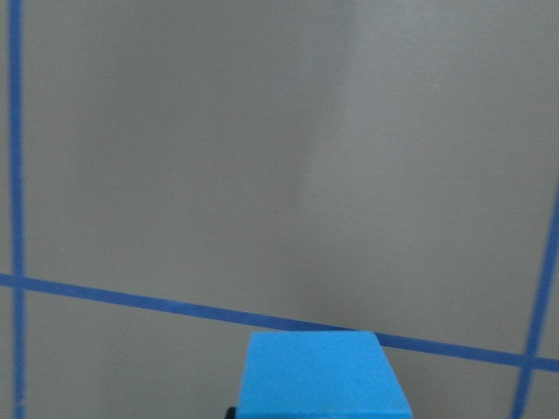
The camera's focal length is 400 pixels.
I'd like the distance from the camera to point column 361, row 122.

28.5 cm

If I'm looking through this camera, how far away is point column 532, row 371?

30.3 cm

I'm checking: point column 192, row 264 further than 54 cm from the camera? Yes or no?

no

